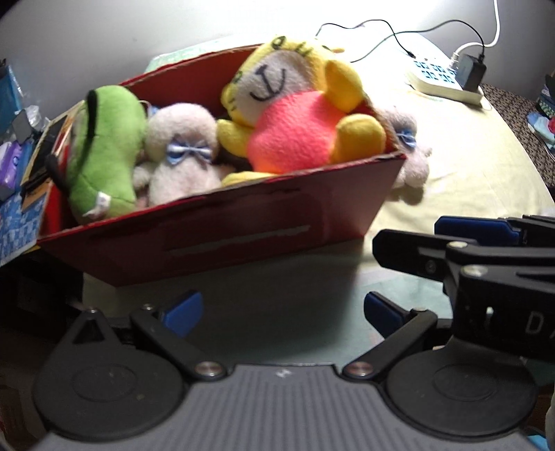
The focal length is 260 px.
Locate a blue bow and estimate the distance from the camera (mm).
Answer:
(174, 152), 191 mm

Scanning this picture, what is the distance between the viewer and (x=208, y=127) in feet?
0.68

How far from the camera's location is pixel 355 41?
1.536 ft

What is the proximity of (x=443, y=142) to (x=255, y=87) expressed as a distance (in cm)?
29.9

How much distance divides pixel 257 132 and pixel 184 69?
130mm

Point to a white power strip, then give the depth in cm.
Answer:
(444, 80), 35.5 cm

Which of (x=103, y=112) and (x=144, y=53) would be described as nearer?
(x=103, y=112)

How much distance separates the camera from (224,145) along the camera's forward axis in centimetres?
22.2

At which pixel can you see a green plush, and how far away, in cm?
[104, 146], 14.8 cm

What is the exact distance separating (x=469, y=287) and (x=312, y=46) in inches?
7.90

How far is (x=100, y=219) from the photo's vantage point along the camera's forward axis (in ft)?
0.47

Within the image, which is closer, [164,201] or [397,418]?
[397,418]

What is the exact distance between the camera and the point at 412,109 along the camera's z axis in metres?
0.36

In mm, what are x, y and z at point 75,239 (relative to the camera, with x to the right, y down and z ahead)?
(-154, 6, 142)

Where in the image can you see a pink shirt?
(295, 115)

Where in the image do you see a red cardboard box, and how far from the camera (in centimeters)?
(243, 239), 20.3 centimeters

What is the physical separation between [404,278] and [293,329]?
123mm

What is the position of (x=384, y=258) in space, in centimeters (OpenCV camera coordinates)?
(5.1, 1.4, 12.9)

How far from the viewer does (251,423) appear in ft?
0.14

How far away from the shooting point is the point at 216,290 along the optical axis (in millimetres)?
245

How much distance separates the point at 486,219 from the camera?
0.395ft

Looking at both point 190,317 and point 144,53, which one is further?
point 144,53
